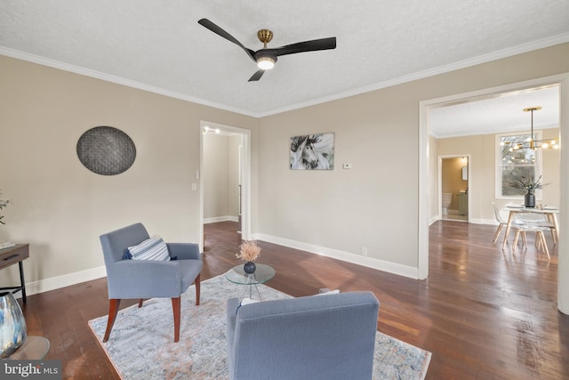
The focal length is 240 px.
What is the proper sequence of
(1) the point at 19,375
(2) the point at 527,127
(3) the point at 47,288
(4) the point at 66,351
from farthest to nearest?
(2) the point at 527,127, (3) the point at 47,288, (4) the point at 66,351, (1) the point at 19,375

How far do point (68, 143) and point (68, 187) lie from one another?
54cm

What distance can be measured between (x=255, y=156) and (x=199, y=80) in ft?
6.98

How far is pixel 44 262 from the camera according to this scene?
286 centimetres

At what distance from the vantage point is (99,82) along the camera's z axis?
3.20 metres

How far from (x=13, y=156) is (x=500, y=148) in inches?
398

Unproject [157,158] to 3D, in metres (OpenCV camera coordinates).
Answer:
(-1.97, -0.48, 3.77)

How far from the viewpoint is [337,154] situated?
4.06 metres

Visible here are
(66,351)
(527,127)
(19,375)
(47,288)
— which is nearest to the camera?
(19,375)

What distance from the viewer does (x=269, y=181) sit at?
516 centimetres

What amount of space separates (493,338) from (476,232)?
5.01 meters

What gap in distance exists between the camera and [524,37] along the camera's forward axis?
2.37 metres

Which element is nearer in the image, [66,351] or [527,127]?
[66,351]

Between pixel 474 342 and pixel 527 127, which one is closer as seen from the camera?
pixel 474 342

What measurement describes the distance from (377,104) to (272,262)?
9.54ft

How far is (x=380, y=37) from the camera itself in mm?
2377

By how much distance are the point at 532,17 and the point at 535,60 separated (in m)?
0.63

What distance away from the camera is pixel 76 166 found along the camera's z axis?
3053 millimetres

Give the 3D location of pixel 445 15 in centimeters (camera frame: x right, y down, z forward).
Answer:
(136, -147, 205)

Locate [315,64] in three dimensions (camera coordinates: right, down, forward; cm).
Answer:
(37, -151, 293)

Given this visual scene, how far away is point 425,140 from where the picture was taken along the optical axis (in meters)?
3.18

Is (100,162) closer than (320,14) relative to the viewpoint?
No

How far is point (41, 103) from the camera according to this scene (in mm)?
2811
